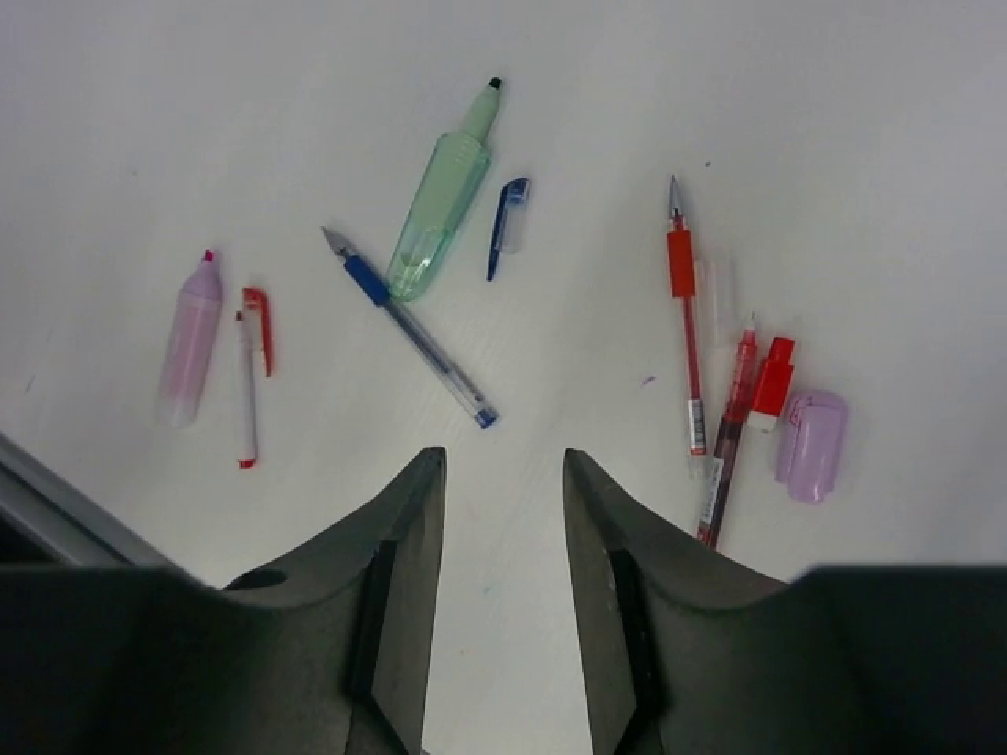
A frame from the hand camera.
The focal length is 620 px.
1. Would you say the pink highlighter pen seen at x=200, y=298 is wider than 1 cm?
Yes.
2. What length does the pink highlighter pen seen at x=200, y=298 have?
10 cm.
3. Which is the more distant of the red clip seen at x=254, y=298 and the red pen seen at x=680, y=236?
The red clip.
4. How much is the distance from the red pen seen at x=680, y=236 to the pink highlighter pen seen at x=200, y=298?
26 cm.
5. From this vantage point, how far off is the pink highlighter pen seen at x=200, y=298?
34 cm.
